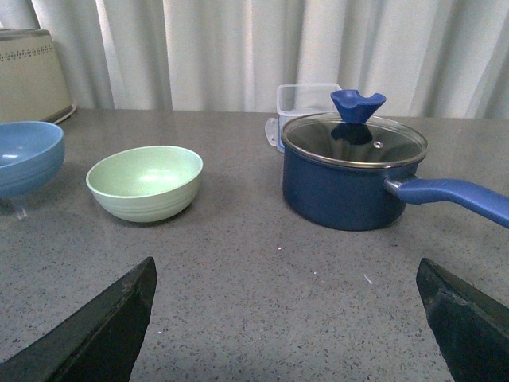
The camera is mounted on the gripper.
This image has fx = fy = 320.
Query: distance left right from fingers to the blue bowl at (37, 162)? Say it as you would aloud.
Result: Left by twenty-five centimetres.
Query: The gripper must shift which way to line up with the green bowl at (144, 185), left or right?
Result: Left.
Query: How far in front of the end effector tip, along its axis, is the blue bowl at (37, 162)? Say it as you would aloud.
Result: Twenty-five centimetres.
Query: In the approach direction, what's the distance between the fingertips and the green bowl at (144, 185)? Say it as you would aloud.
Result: Thirty-one centimetres.
